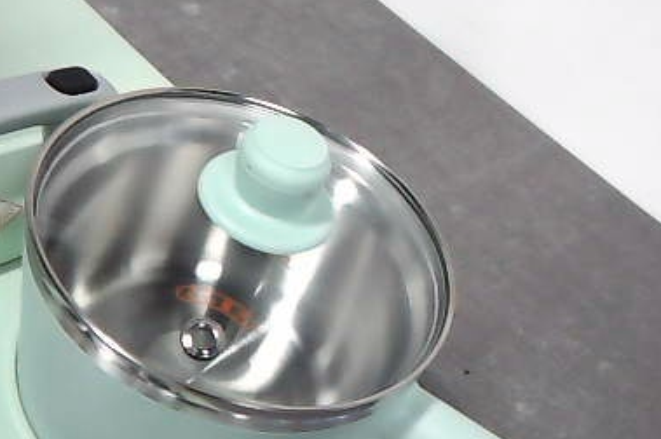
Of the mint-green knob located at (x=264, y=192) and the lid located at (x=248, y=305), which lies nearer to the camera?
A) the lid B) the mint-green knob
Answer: B
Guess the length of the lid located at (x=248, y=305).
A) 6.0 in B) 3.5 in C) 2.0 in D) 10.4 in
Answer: A
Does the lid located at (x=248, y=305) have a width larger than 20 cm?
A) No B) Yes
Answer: A
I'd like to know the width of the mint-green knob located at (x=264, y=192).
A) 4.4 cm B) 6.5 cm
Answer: A
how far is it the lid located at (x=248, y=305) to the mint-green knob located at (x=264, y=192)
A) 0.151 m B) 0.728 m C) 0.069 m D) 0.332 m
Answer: C
